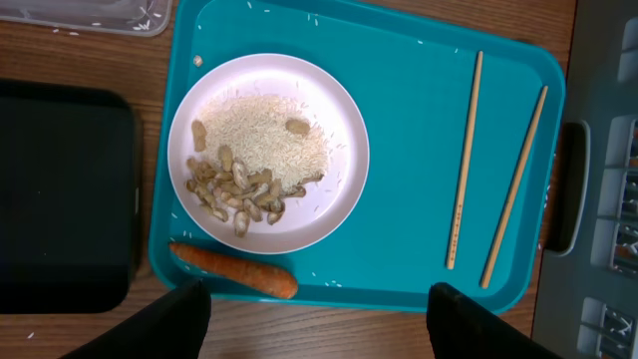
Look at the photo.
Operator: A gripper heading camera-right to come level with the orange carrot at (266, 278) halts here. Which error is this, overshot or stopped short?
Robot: Overshot
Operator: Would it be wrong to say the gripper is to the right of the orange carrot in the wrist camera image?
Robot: No
